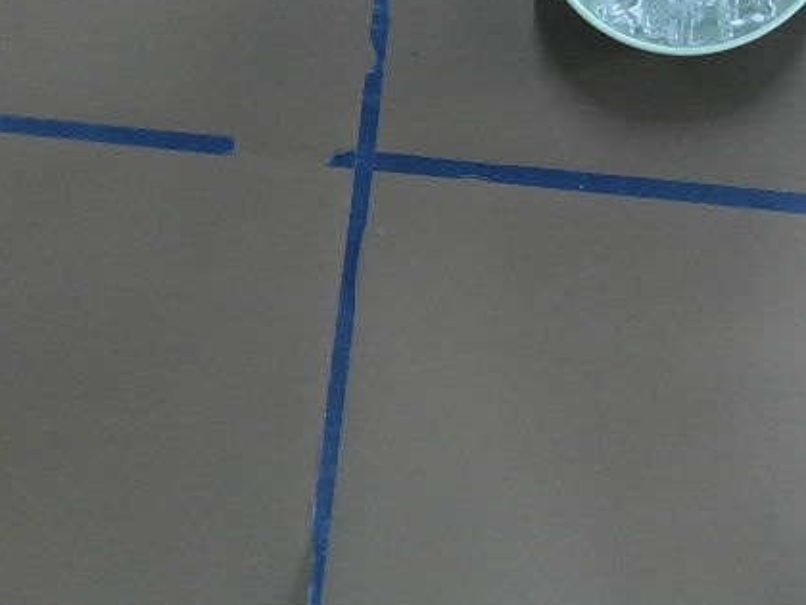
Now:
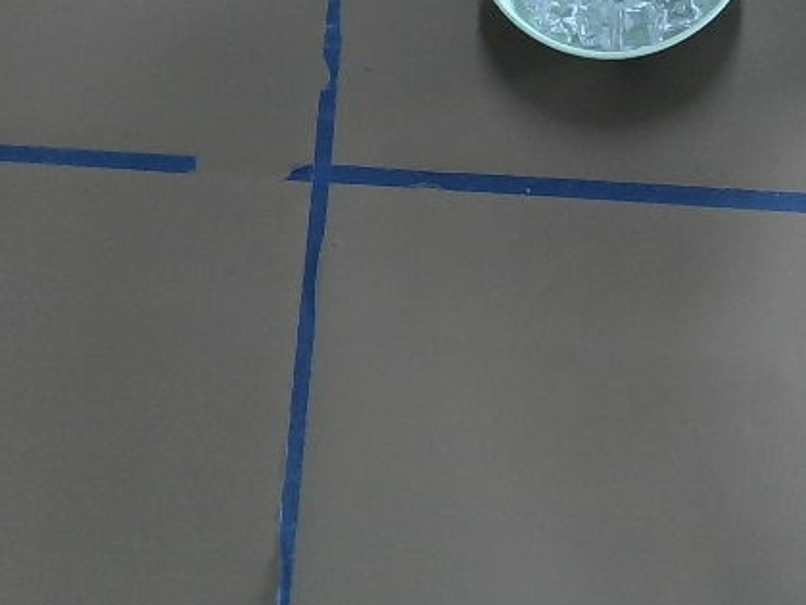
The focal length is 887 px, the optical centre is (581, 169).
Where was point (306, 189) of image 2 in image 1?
[348, 176]
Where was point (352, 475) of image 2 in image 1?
[389, 473]
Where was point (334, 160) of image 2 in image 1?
[379, 147]
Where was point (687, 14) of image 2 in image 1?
[762, 10]
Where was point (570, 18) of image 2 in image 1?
[636, 9]
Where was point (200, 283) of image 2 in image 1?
[236, 269]
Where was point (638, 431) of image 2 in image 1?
[688, 440]
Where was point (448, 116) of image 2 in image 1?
[499, 105]
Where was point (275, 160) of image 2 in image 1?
[316, 144]
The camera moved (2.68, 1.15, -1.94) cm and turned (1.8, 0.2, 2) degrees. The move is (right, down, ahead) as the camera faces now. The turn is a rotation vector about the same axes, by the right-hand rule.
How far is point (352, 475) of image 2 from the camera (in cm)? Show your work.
In image 1: (389, 473)
Lens distortion: small
Corrected for the turn = (389, 473) rotated by (-1.8, -0.2, -2) degrees = (395, 511)
Disparity in x = 395 - 352 = 43 px
Pixels from centre = 395 - 581 = -186 px
Depth = (focal length · move right - pixels from centre · move ahead) / disparity = (887 · 2.68 - (-186) · (-1.94)) / 43 = (2377.16 - 360.84) / 43 = 2016.32 / 43 = 46.9 cm
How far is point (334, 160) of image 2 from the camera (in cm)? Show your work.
In image 1: (379, 147)
Lens distortion: small
Corrected for the turn = (379, 147) rotated by (-1.8, -0.2, -2) degrees = (376, 182)
Disparity in x = 376 - 334 = 42 px
Pixels from centre = 376 - 581 = -205 px
Depth = (focal length · move right - pixels from centre · move ahead) / disparity = (887 · 2.68 - (-205) · (-1.94)) / 42 = (2377.16 - 397.7) / 42 = 1979.46 / 42 = 47.1 cm
